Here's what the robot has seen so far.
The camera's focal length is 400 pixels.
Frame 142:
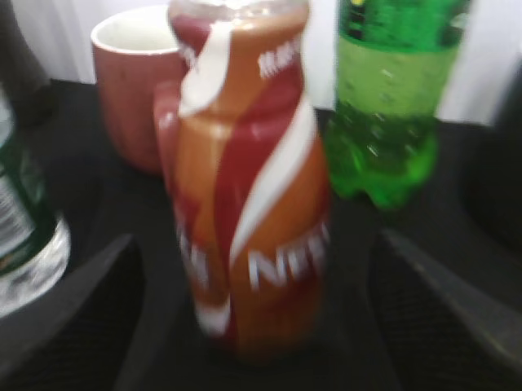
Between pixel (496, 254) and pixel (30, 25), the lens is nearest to pixel (496, 254).
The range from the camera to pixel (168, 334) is 7.8 in.
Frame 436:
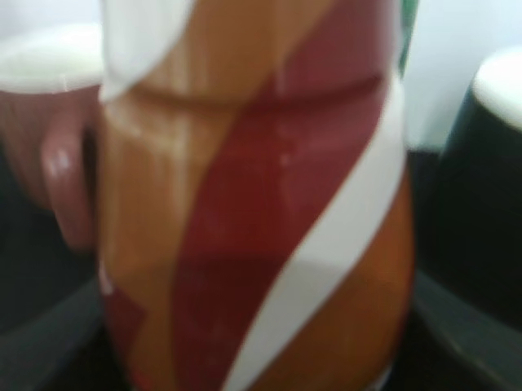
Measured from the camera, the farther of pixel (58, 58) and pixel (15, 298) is pixel (58, 58).
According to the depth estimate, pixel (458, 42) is 11.7 in from the camera.
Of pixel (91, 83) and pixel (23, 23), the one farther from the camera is pixel (23, 23).
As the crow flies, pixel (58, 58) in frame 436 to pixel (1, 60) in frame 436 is 1.4 in.
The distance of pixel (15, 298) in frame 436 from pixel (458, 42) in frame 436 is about 13.0 in.
